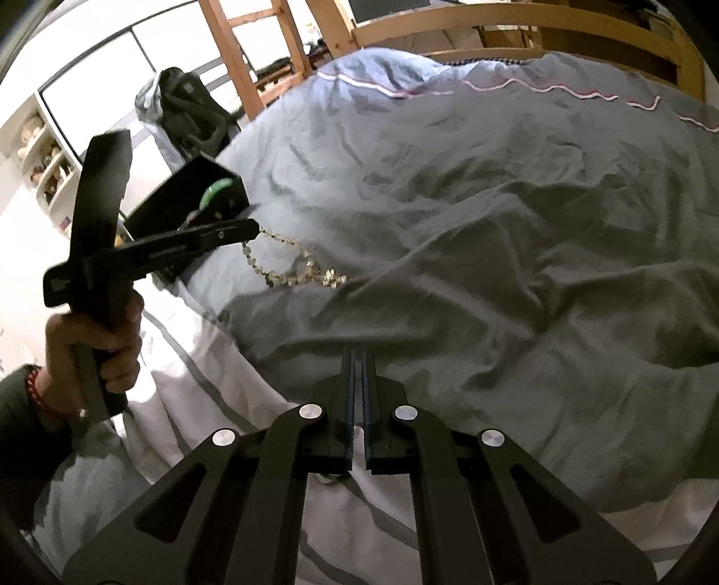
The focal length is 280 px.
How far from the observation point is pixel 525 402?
0.114 m

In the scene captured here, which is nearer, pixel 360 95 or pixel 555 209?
pixel 555 209

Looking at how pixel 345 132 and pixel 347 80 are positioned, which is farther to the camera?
pixel 347 80

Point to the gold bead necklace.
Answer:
(288,266)

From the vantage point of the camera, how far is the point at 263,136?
0.421 m

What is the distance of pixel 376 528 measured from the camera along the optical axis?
10.1 centimetres

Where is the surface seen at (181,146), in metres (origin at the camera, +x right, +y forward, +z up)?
(-0.946, 1.105, 0.769)

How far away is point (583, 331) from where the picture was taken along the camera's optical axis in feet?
0.388

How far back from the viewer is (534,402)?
0.366 ft

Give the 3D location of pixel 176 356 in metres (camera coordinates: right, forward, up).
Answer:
(-0.187, 0.234, -0.066)

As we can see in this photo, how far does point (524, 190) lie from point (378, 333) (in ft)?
0.477

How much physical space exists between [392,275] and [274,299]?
0.115 metres

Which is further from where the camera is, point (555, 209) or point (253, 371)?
point (253, 371)

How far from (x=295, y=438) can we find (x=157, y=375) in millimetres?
248

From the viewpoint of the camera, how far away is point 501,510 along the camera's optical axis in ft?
0.135

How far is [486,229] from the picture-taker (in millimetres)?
157

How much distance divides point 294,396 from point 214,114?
149.4 centimetres

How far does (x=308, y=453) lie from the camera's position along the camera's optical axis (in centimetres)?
6.6
